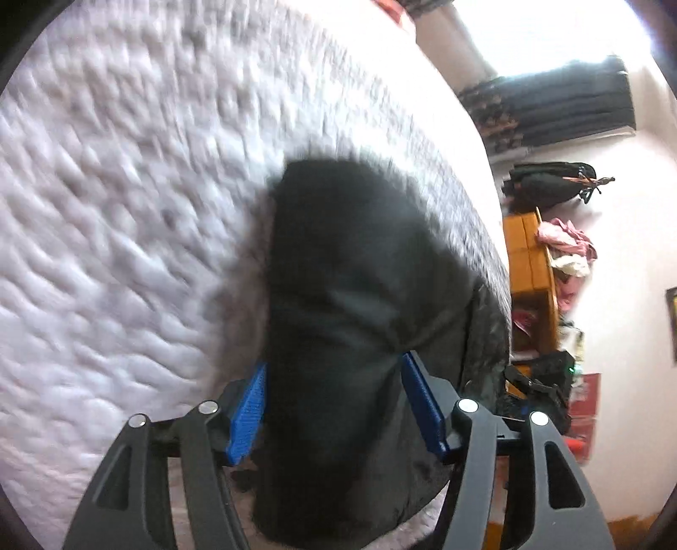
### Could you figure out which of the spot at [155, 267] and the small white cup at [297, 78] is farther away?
not in this picture

### What distance separates the spot at [192, 134] from the camera? (Unit: centimetres) A rough figure will do. Number only.
13

